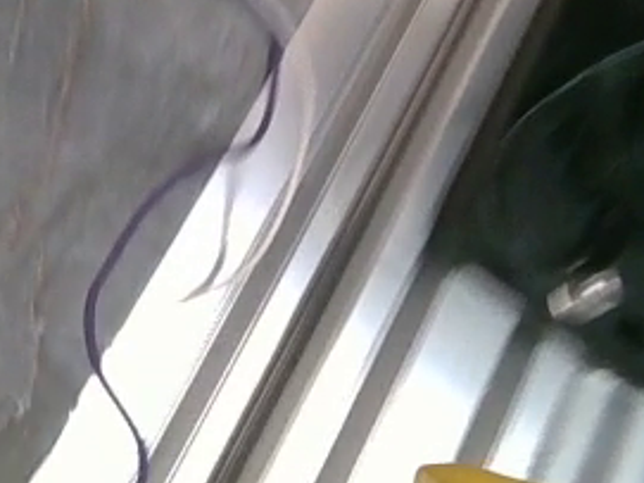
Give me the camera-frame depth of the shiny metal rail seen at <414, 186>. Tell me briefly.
0.218 meters from the camera.
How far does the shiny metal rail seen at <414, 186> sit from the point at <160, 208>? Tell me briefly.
Roughly 0.061 meters.
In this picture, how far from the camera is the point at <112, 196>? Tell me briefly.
It's roughly 0.185 meters from the lens.
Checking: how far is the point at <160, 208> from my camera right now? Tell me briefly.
Looks like 0.190 meters.
